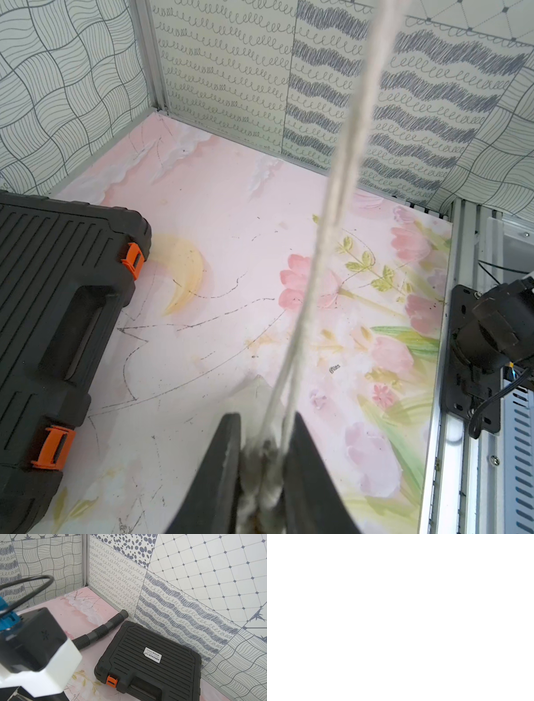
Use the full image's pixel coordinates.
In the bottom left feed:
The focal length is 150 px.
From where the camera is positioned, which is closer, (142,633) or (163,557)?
(163,557)

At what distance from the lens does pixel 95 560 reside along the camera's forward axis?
0.848m

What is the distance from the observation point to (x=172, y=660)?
0.584m

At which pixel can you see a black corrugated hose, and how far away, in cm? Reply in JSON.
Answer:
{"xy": [102, 629], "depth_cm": 66.2}

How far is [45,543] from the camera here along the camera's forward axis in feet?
2.247

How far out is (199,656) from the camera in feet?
2.083

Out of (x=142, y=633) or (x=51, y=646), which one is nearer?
(x=51, y=646)

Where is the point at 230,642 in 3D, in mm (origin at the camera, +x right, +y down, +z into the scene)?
(361, 90, 559)

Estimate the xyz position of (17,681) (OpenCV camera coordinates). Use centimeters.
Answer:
(-7.4, 3.8, 9.4)

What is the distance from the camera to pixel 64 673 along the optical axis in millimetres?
99

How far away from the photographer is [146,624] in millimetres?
795

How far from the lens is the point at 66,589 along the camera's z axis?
89.9cm

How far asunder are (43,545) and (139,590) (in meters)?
0.464

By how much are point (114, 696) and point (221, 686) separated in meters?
0.476

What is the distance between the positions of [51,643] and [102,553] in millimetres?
781

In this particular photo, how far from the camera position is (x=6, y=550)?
58.7 centimetres

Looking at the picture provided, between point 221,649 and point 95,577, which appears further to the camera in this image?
point 95,577

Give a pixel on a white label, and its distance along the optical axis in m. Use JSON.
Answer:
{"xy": [153, 654], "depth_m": 0.583}

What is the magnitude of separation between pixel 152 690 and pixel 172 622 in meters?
0.299
